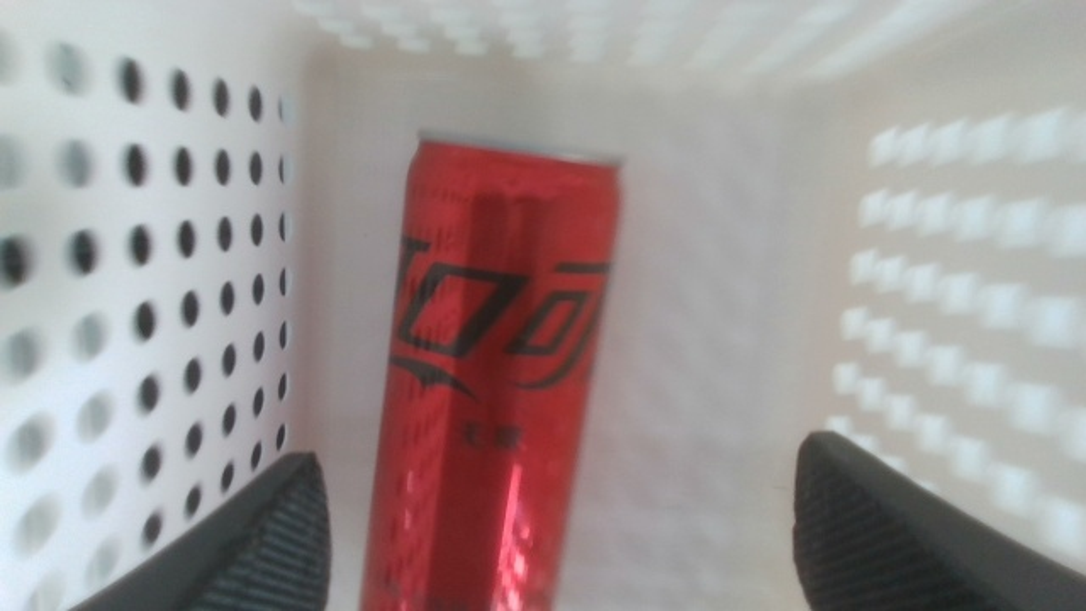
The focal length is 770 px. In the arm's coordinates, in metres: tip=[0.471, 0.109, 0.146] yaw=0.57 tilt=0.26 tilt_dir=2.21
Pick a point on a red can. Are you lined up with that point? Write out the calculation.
Red can: at (501, 364)
Where the gripper would land: (566, 392)
Offset right in the picture ≈ -0.017 m
Offset up in the picture ≈ 0.009 m
Picture right, in the arm's axes = (cos(yaw), sin(yaw)) = (cos(0.57), sin(0.57)) = (0.842, 0.540)
Picture up, in the arm's axes = (-sin(yaw), cos(yaw)) = (-0.540, 0.842)
Move = offset right × picture right + offset up × picture up = -0.017 × (0.842, 0.540) + 0.009 × (-0.540, 0.842) = (-0.019, -0.002) m
Goal = tip + move = (0.471, 0.109) + (-0.019, -0.002) = (0.452, 0.107) m
Distance to move = √((-0.019)² + (-0.002)²) = 0.019 m
Lined up (within 0.02 m)? 0.019 < 0.02, so yes
